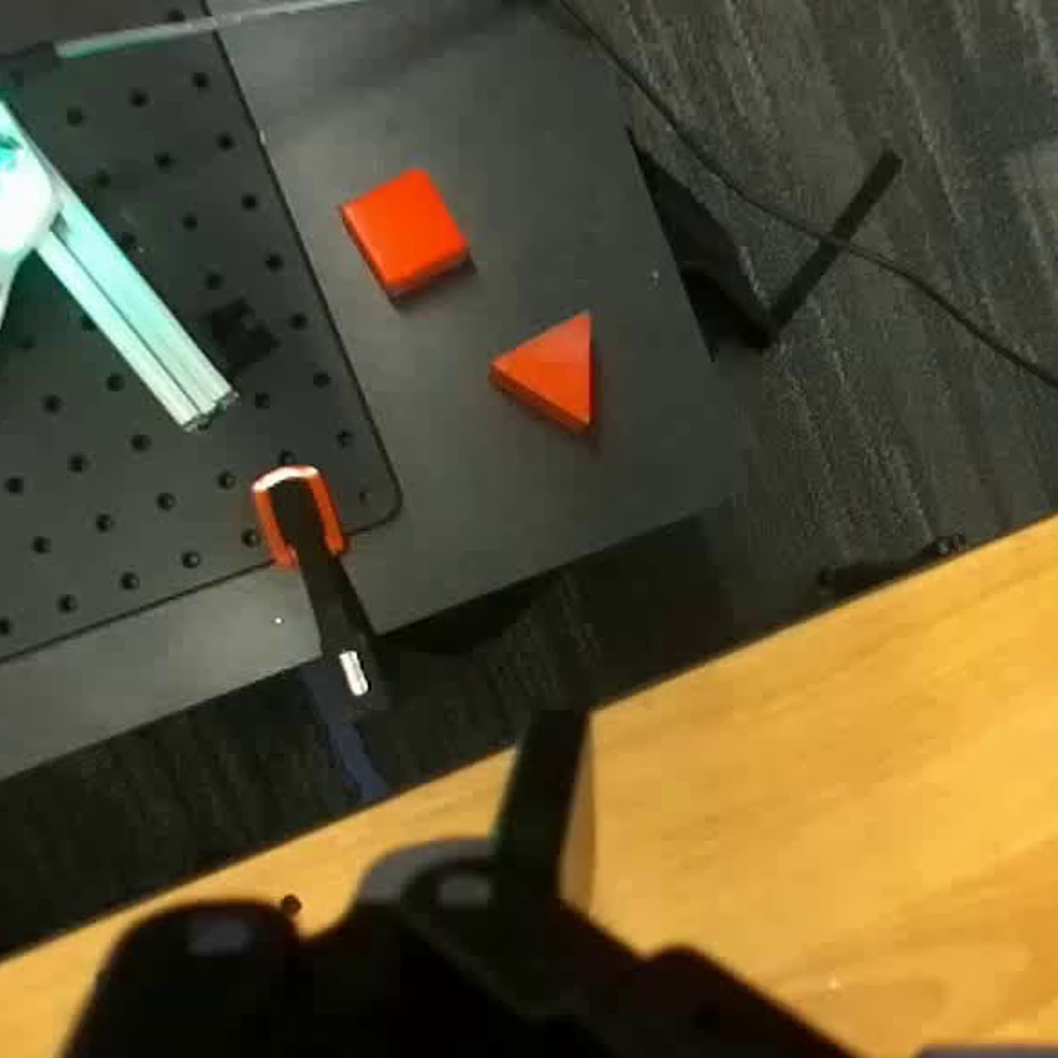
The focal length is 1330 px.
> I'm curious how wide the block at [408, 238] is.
40 millimeters
